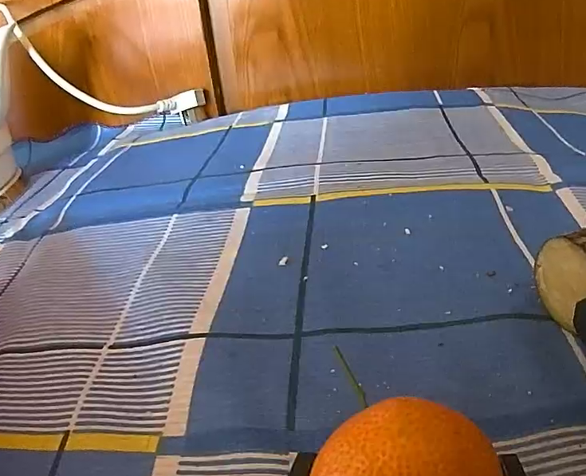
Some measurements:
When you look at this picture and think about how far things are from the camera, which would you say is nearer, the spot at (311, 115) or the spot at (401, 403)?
The spot at (401, 403)
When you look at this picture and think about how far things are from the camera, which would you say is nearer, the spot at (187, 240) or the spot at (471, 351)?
The spot at (471, 351)
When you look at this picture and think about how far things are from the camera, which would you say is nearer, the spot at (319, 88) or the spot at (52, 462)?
The spot at (52, 462)
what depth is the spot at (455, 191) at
About 24.9 centimetres
